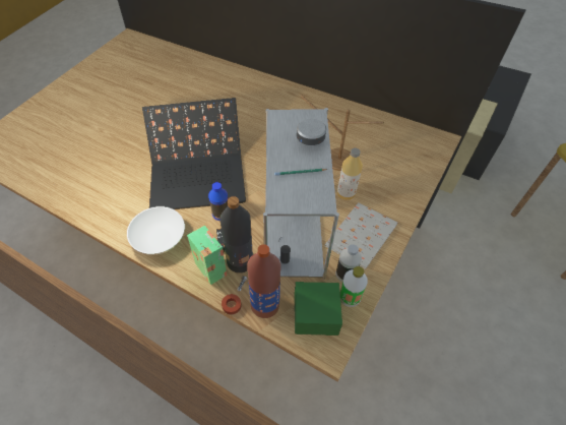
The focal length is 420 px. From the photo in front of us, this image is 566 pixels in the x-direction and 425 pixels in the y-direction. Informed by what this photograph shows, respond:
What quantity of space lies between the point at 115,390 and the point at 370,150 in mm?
1433

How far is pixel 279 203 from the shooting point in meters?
1.11

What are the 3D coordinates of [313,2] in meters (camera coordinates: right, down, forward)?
(0.110, -0.796, 1.674)

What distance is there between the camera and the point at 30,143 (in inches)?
67.42

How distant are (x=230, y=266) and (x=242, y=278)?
56 mm

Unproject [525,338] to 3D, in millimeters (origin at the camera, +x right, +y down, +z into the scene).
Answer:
(1028, 538, 1895)

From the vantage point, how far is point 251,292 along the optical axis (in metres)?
1.17

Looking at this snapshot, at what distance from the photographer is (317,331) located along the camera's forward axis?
1.21 meters

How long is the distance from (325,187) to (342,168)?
0.33 meters

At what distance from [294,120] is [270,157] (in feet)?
0.56

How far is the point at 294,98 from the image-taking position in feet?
6.27

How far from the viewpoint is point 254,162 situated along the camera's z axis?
5.459 ft

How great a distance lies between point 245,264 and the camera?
132.3cm

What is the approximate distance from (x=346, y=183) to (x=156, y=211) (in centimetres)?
66.4

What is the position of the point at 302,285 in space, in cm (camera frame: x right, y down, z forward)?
(5.5, 21.3, 123.9)

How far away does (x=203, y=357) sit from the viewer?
1782 mm

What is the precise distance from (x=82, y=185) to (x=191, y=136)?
462mm

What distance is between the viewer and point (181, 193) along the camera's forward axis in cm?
154.1
